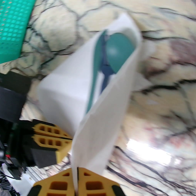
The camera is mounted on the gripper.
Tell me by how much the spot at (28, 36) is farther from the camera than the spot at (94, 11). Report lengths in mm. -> 89 mm
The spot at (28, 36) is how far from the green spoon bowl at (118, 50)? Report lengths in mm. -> 229 mm
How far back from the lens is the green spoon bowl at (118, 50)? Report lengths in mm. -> 127 mm
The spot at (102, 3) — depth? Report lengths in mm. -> 141 mm
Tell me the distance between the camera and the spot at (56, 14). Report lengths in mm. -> 186 mm
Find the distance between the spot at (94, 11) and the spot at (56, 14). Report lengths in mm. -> 84 mm
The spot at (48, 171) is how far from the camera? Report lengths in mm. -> 253 mm
